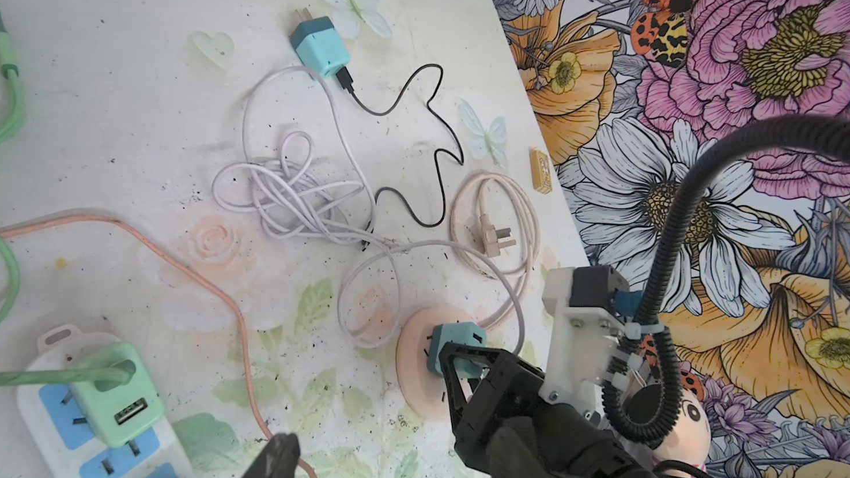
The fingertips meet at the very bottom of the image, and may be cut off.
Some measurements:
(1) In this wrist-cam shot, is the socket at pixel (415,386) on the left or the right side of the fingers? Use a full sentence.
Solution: The socket at pixel (415,386) lies to the gripper's right.
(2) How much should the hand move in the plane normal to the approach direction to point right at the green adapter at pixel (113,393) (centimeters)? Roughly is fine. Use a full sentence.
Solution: To center the green adapter at pixel (113,393) on the tool axis, the gripper moves 12 cm to the left and 5 cm down.
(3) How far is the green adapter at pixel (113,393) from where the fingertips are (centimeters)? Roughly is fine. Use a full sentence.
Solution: Distance from the claw tips to the green adapter at pixel (113,393) is estimated at 15 cm.
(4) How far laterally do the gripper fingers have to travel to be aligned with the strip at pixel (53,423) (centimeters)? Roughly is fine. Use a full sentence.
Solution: To line the gripper up with the strip at pixel (53,423), it needs to move 17 cm to the left.
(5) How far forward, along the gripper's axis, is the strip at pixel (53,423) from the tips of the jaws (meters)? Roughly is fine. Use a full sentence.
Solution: The axial distance from the jaws to the strip at pixel (53,423) is 0.07 m.
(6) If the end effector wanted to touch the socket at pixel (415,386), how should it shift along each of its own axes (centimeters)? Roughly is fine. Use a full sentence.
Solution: The fingertips will meet the socket at pixel (415,386) after a gripper-frame move of 2 cm to the right, 20 cm down and 21 cm forward.
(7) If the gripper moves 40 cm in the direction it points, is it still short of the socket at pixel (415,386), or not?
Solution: No.
